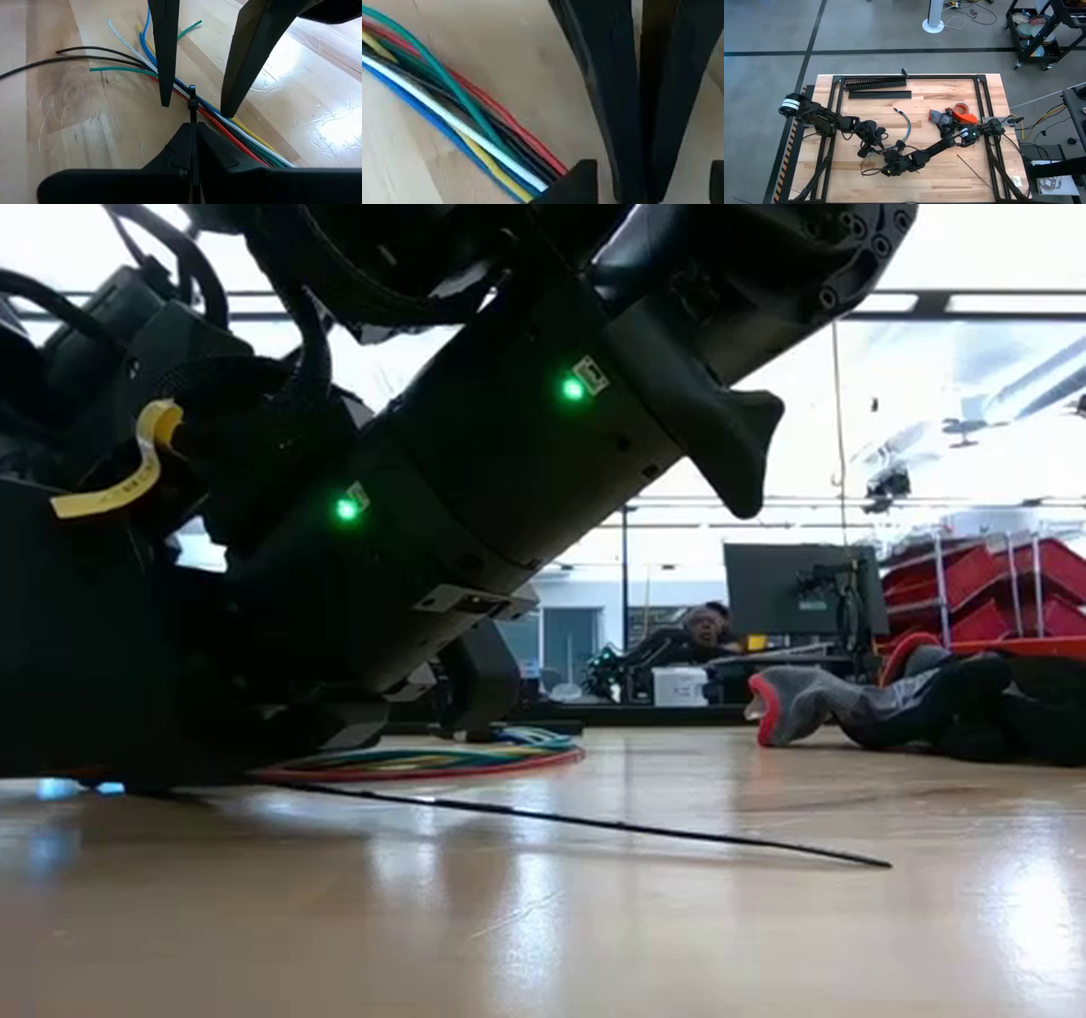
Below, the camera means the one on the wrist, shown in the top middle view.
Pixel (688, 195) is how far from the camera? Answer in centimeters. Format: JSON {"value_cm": 14.6}
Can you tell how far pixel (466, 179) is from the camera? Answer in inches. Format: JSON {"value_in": 5.8}
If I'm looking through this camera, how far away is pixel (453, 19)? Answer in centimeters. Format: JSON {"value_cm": 17.9}
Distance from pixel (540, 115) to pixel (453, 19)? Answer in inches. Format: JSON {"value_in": 2.1}
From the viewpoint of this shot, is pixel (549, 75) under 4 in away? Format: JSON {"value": false}
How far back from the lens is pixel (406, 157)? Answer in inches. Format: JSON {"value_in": 6.0}
